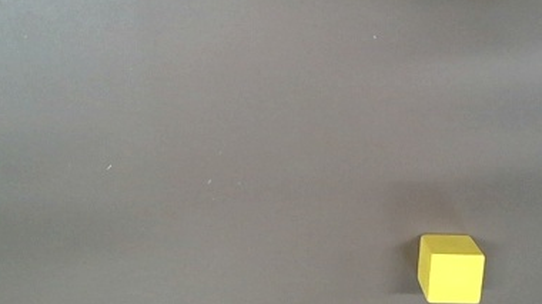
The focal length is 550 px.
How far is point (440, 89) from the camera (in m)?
0.519
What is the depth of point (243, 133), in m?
0.532
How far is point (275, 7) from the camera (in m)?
0.506
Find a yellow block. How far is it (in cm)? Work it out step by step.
Position in the image: (452, 261)
Endpoints: (451, 234), (451, 303)
Size in pixels = 303 - 234 = 69 px
True size ≈ 6.6 cm
Distance = focal length · true size / size in pixels = 550 · 6.6 / 69 = 52.6 cm
